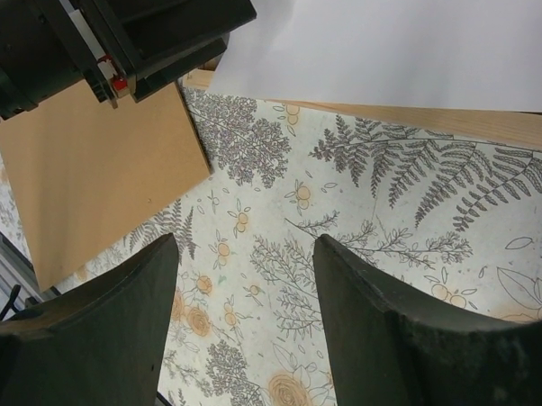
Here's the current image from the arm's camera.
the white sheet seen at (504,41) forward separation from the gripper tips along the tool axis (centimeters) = 9.9
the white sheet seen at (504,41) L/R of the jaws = right
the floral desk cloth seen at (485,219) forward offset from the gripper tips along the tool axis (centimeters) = 4.0
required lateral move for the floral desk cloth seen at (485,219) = right
